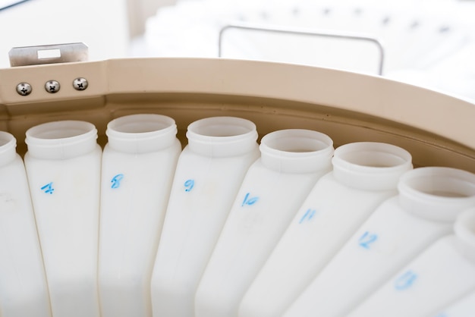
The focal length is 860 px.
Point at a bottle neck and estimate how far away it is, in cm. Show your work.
Location: (370, 165)
Endpoints: (333, 165), (411, 165)
Size in the image = 411 - 333 = 78 px
Real size ~ 4.5 cm
Distance = focal length * real size / size in the image = 860 * 4.5 / 78 = 49.6 cm
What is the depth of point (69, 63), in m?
0.55
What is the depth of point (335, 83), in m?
0.52
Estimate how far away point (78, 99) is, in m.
0.57
